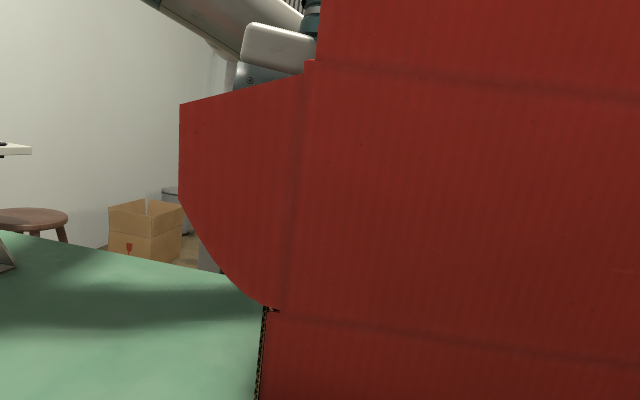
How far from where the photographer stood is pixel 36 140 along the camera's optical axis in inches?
76.54

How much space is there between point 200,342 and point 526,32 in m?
0.331

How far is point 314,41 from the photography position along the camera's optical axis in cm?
25.0

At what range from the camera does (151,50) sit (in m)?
2.765

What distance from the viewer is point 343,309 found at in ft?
0.781

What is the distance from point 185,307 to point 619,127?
38.4cm

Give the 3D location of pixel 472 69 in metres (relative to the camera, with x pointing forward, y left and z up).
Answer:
(0.196, -0.079, 0.068)

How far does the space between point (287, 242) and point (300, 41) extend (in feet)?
0.434

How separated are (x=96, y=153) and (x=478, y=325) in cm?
265.8

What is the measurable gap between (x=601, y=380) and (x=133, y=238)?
238.8cm

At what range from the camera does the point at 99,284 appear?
412 mm

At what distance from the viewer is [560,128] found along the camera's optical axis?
0.657 ft

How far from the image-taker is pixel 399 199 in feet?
0.712

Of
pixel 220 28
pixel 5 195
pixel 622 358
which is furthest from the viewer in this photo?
pixel 5 195

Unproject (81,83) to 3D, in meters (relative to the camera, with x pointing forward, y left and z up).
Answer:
(2.171, 1.370, 0.669)

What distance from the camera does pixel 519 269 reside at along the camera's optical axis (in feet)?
0.729

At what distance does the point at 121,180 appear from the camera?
2683mm

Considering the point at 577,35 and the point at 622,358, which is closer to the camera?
the point at 577,35

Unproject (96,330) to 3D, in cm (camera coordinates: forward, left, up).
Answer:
(32.9, 19.5, -11.4)

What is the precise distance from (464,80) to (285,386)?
0.221 meters

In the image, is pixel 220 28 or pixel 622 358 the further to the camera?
pixel 220 28

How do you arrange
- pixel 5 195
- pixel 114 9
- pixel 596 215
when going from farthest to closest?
pixel 114 9, pixel 5 195, pixel 596 215

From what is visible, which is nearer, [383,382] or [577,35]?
[577,35]
